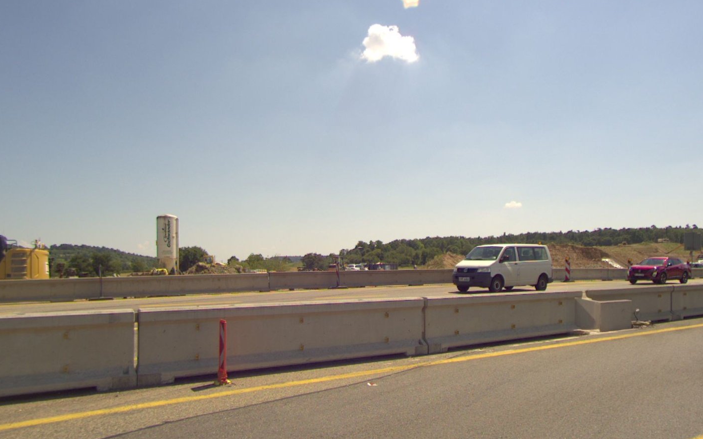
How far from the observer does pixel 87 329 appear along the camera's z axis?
4.95 meters

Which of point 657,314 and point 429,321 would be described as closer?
point 429,321

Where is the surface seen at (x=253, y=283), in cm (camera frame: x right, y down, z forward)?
(-423, 266, 2071)

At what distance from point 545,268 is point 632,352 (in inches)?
610

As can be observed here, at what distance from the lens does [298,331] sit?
621 centimetres

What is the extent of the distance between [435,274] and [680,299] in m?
13.9

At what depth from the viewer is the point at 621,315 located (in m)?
10.5

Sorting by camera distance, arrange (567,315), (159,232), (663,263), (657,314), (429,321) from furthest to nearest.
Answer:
(159,232)
(663,263)
(657,314)
(567,315)
(429,321)

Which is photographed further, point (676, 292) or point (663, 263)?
point (663, 263)

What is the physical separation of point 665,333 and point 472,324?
12.9ft

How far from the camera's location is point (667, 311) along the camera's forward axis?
1189cm

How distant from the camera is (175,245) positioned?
196 ft

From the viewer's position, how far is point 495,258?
65.0 ft

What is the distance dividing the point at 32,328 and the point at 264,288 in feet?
45.0

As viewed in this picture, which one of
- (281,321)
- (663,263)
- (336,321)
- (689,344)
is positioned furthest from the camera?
(663,263)

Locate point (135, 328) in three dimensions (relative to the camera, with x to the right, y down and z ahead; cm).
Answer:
(-240, 116, 524)

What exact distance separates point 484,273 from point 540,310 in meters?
10.8

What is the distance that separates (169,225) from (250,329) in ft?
188

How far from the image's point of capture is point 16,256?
19.5 m

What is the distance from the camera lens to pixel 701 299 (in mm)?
12870

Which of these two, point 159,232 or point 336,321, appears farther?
point 159,232

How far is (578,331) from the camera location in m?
9.02

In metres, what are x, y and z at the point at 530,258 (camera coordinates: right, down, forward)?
(7.56, 1.63, 21.02)
